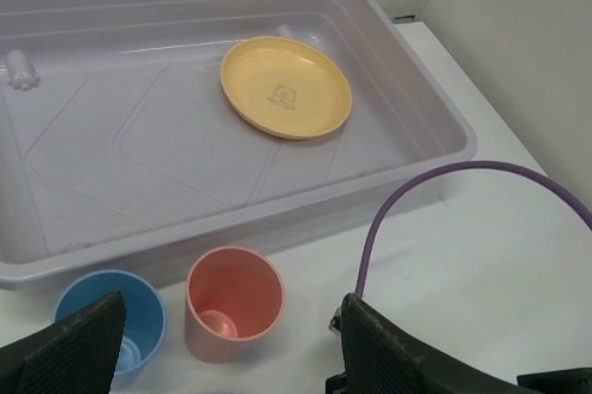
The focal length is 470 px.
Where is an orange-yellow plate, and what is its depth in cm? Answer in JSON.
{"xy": [281, 85], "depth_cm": 70.3}
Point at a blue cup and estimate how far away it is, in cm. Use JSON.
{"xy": [145, 311], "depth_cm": 41.3}
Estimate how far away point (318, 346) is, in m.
0.534
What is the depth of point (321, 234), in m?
0.607
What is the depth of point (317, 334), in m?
0.540
